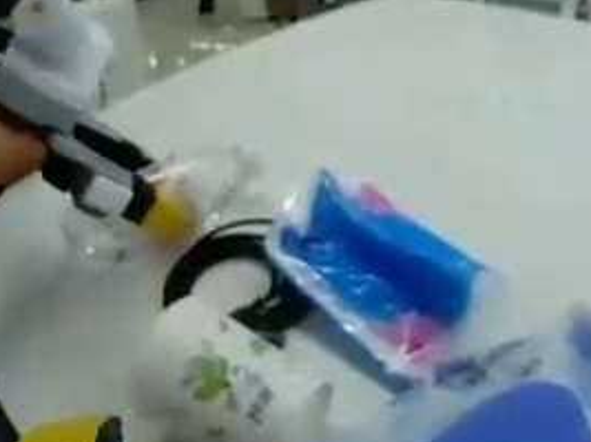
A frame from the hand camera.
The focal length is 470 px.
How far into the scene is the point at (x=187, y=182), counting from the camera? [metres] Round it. 0.35
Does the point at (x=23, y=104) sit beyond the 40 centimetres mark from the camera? no
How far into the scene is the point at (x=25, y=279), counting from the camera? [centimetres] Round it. 37
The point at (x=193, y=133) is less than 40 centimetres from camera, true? no
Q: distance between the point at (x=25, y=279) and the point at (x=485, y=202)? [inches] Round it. 16
